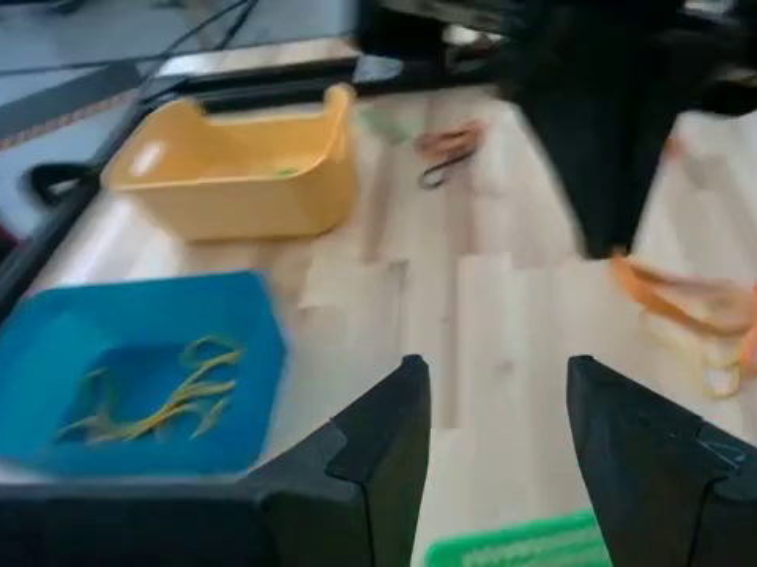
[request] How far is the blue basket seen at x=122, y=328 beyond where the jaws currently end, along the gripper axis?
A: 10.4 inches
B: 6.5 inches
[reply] A: 10.4 inches
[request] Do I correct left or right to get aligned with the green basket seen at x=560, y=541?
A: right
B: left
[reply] A: right
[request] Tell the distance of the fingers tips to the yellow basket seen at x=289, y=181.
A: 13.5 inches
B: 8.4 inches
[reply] A: 13.5 inches
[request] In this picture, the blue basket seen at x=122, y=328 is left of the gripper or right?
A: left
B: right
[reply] A: left
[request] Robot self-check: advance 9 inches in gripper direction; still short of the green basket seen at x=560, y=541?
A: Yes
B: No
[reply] B: No
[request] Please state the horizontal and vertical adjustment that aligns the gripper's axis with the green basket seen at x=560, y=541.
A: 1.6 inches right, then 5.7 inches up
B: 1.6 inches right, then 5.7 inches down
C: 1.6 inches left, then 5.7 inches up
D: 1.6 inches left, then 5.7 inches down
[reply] B: 1.6 inches right, then 5.7 inches down
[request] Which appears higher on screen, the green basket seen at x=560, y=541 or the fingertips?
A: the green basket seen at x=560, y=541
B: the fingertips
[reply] B: the fingertips
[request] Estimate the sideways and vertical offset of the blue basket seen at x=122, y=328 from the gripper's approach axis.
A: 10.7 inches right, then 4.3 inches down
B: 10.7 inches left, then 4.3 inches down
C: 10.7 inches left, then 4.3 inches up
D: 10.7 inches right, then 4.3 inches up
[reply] B: 10.7 inches left, then 4.3 inches down
